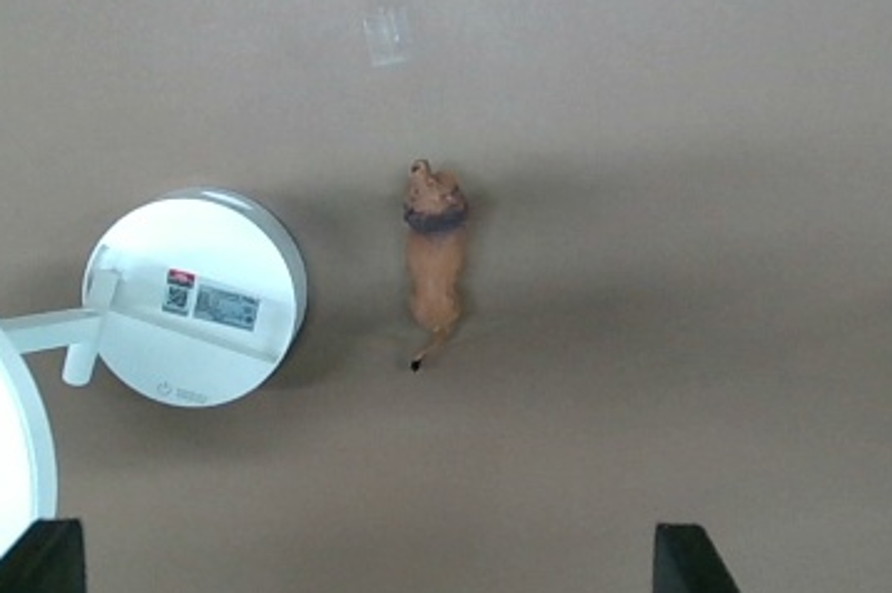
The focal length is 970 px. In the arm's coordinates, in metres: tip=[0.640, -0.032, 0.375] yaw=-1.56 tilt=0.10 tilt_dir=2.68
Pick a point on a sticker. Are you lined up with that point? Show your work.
Sticker: at (218, 305)
Spot straight below the gripper: (440, 196)
Gap right in the image ≈ -0.125 m
Gap up in the image ≈ -0.066 m
Image right, in the arm's axes = (cos(yaw), sin(yaw)) = (cos(-1.56), sin(-1.56)) = (0.011, -1.000)
Image up, in the arm's axes = (-sin(yaw), cos(yaw)) = (1.000, 0.011)
Move = gap right × image right + gap up × image up = -0.125 × (0.011, -1.000) + (-0.066) × (1.000, 0.011) = (-0.067, 0.124) m
Goal = tip + move = (0.640, -0.032) + (-0.067, 0.124) = (0.573, 0.092) m
Distance to move = √((-0.067)² + 0.124²) = 0.141 m
Lined up (within 0.02 m)? 0.141 ≥ 0.02, so no
